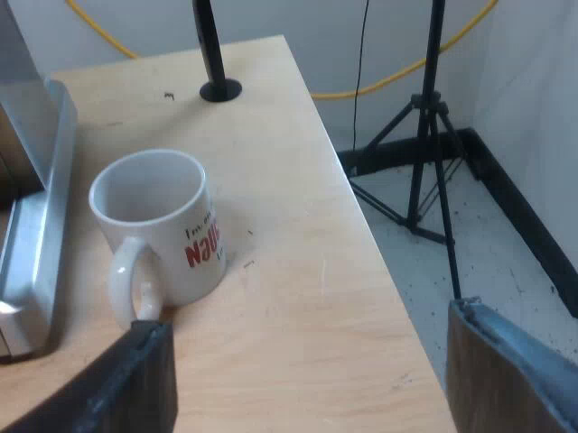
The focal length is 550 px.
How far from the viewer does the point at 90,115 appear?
2.047 feet

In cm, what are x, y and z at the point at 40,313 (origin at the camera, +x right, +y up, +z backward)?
(-18.0, -6.1, -39.0)

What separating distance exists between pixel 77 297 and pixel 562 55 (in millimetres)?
1080

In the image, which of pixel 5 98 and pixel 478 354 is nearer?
pixel 478 354

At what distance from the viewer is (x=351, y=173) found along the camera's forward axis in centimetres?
157.7

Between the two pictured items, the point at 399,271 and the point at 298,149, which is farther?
the point at 399,271

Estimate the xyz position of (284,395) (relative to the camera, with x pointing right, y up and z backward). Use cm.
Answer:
(-0.8, -11.4, -37.1)

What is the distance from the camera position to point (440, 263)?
4.522 feet

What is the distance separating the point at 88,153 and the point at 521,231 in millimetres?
1168

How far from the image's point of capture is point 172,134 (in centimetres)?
58.9

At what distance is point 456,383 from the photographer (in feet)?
0.365

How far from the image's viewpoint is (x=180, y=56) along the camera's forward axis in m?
0.707

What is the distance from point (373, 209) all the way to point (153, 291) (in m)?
1.165

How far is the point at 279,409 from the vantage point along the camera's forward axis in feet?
1.196

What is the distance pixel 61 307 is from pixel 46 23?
0.825 meters

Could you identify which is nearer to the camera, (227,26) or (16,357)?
(16,357)

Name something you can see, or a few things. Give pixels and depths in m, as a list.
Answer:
- espresso machine [36,207]: 0.441 m
- white mug [163,225]: 0.365 m
- wooden table [299,298]: 0.427 m

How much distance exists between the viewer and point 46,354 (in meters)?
0.405
